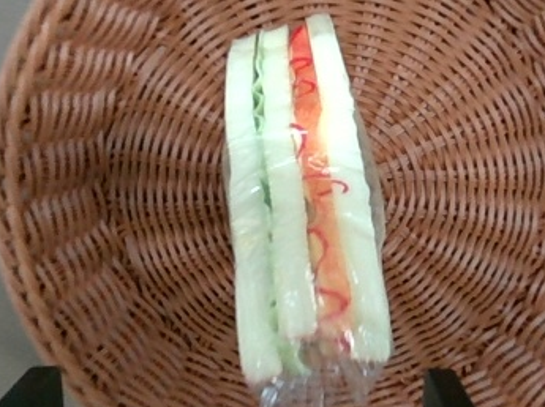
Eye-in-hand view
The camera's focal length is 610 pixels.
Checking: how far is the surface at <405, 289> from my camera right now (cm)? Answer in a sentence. The surface at <405, 289> is at a depth of 30.1 cm.
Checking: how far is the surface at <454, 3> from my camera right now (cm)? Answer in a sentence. The surface at <454, 3> is at a depth of 27.1 cm.
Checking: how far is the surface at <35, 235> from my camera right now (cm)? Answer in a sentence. The surface at <35, 235> is at a depth of 27.0 cm.
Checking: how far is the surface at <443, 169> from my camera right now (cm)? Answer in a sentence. The surface at <443, 169> is at a depth of 28.7 cm.
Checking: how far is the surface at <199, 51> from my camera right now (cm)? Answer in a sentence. The surface at <199, 51> is at a depth of 28.2 cm.
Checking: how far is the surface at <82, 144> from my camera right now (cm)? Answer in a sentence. The surface at <82, 144> is at a depth of 28.3 cm.
